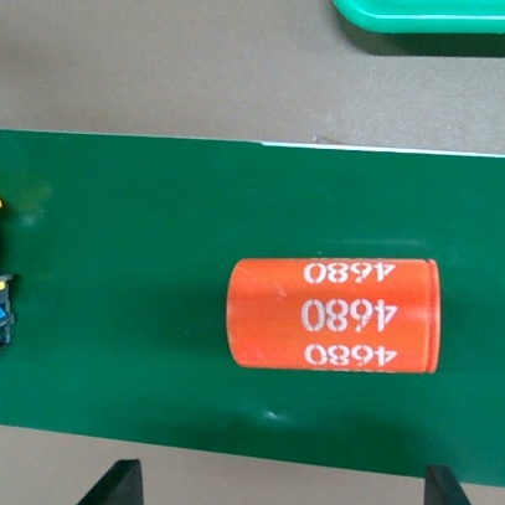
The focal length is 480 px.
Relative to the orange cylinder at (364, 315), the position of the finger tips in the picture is lower.
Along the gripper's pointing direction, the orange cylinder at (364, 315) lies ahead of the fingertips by 1.1 cm.
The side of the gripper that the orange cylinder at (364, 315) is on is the right.
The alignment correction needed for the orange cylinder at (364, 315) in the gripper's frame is 2.6 cm to the right and 5.3 cm up.
